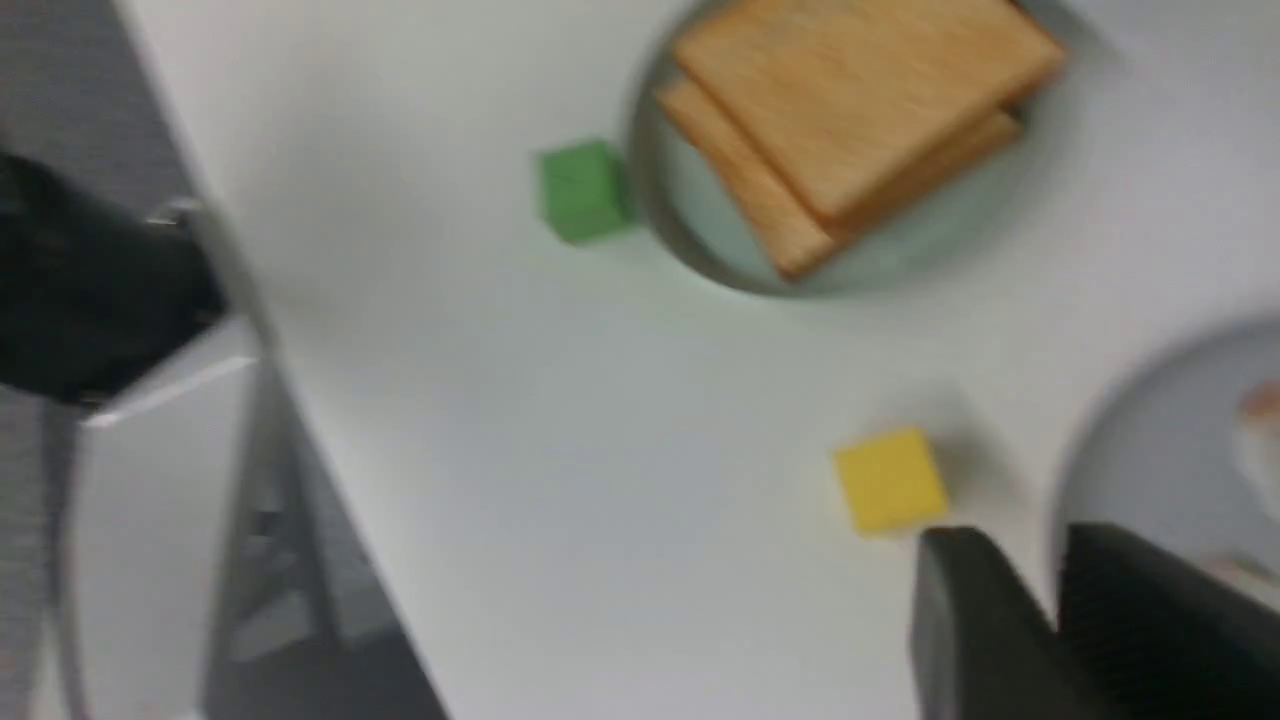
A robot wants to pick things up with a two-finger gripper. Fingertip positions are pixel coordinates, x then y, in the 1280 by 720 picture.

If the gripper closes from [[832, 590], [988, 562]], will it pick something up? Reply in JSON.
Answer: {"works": false, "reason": "misses"}

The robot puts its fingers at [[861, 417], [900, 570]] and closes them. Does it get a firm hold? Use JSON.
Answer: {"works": true}

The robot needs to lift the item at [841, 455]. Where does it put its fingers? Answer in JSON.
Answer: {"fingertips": [[821, 508], [960, 470]]}

